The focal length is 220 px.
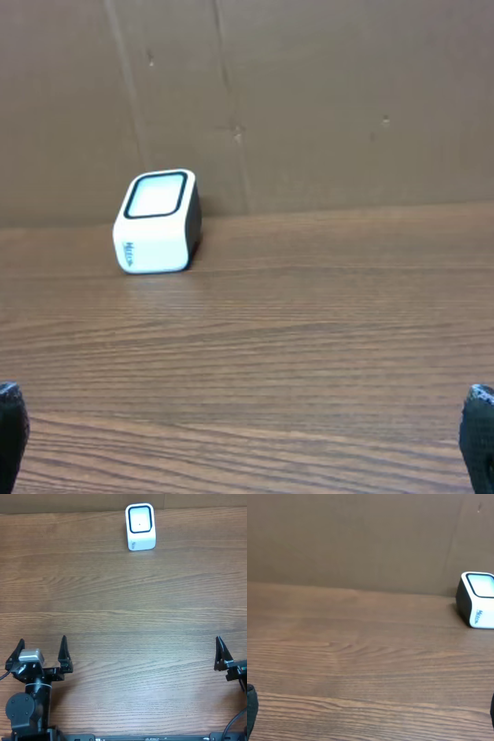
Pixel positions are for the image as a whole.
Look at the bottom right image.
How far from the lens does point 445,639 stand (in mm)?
438

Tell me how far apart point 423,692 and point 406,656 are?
3.11 inches

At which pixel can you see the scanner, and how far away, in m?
[484, 600], 0.463 m

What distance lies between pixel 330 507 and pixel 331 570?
0.158 m

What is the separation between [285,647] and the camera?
1.260 ft

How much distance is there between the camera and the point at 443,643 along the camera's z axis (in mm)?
428

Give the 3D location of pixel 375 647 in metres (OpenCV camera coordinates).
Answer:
(0.009, 0.054, 0.403)

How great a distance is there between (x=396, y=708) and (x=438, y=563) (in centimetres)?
42.5

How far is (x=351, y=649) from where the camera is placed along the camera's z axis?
391 millimetres

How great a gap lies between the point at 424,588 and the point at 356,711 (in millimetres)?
433

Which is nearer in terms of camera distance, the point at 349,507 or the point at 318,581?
the point at 349,507

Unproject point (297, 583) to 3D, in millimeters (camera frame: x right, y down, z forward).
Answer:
(-213, -99, 650)

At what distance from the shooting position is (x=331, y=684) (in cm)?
32.0

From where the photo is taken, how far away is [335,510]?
545 mm

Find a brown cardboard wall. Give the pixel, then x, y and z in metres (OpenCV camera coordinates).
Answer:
[356, 535], at (-0.036, -0.210, 0.572)

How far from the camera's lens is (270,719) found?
0.872 ft

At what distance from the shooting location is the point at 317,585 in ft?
2.122

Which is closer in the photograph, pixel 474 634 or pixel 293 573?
pixel 474 634

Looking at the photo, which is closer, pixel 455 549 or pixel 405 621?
pixel 405 621
